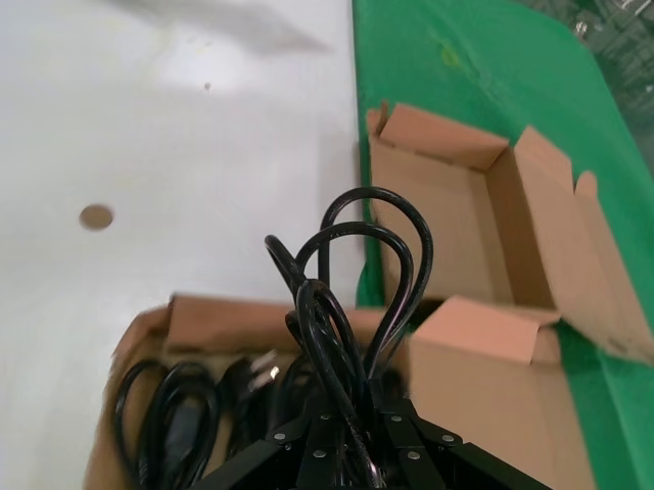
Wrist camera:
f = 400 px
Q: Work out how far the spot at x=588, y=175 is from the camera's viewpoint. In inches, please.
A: It's roughly 24.6 inches from the lens.
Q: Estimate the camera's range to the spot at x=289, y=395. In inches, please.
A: Around 12.1 inches.
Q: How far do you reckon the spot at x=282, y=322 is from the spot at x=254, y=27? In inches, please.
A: Around 16.9 inches.
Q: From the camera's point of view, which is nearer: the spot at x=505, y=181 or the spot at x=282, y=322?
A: The spot at x=282, y=322 sits closer.
